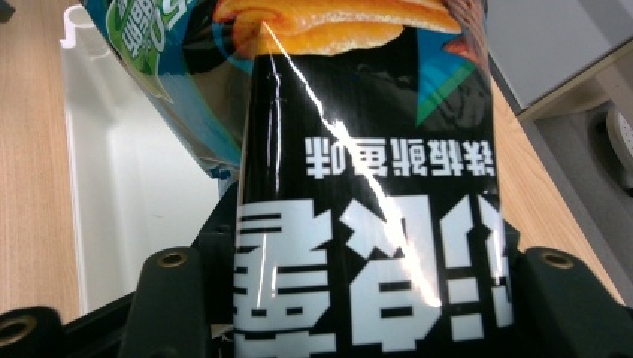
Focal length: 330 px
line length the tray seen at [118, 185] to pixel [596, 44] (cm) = 141.9
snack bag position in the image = [366, 185]
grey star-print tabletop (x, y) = Not in the image
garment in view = No
